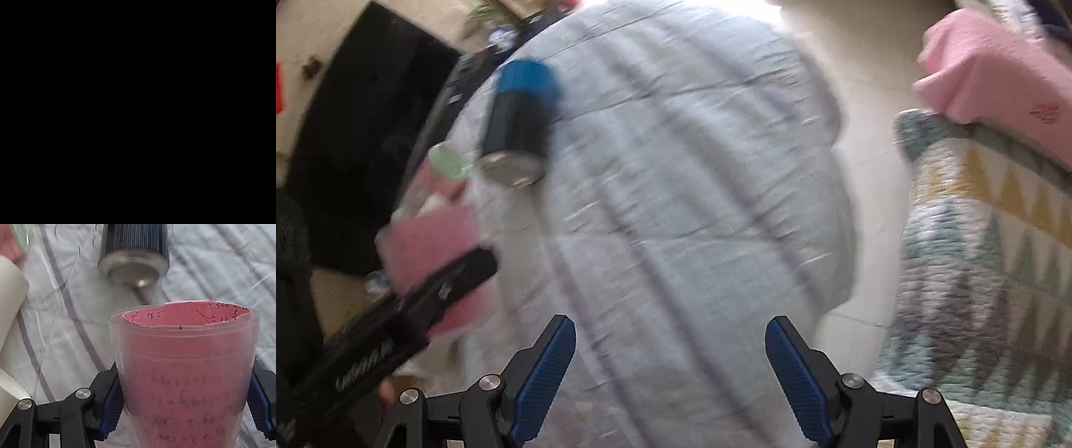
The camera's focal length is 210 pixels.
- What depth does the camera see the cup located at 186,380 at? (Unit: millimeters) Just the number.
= 75
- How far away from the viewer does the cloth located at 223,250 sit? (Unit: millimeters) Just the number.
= 212
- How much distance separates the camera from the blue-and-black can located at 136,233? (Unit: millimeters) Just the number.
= 157
